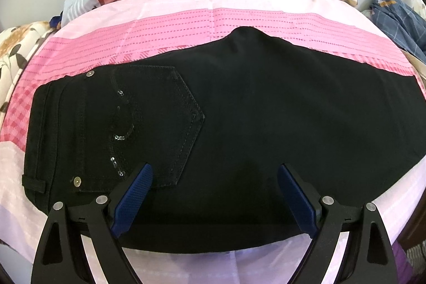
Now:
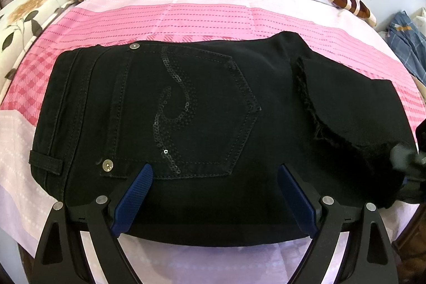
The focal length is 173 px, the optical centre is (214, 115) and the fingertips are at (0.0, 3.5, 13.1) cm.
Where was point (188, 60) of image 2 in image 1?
[134, 78]
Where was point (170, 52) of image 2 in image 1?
[117, 74]
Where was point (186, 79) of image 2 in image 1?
[132, 97]
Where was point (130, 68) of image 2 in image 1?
[86, 96]
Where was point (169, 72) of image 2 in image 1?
[117, 94]
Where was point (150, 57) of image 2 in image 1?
[102, 82]
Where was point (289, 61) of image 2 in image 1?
[244, 59]
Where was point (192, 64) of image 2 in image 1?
[137, 82]
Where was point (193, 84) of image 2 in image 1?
[138, 101]
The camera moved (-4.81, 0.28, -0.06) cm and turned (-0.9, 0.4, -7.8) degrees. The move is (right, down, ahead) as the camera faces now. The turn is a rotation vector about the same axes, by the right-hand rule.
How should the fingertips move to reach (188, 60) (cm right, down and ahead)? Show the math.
Same point in image 1: (134, 78)
Lens distortion: too large to triangulate
Depth by eye ≈ 15.2 cm
Right of the camera ≈ -2.3 cm
Down from the camera ≈ -5.1 cm
From the fingertips = (right, down, depth) - fingertips = (-2.3, -5.1, 15.2) - (0.0, 3.5, 13.1) = (-2.3, -8.6, 2.1) cm
Would the fingertips close on that exact spot? no
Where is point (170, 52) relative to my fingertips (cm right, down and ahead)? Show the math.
Same point in image 1: (117, 74)
Lens distortion: too large to triangulate
Depth by eye ≈ 15.0 cm
Right of the camera ≈ -4.1 cm
Down from the camera ≈ -5.9 cm
From the fingertips = (right, down, depth) - fingertips = (-4.1, -5.9, 15.0) - (0.0, 3.5, 13.1) = (-4.1, -9.4, 1.9) cm
Would the fingertips close on that exact spot? no
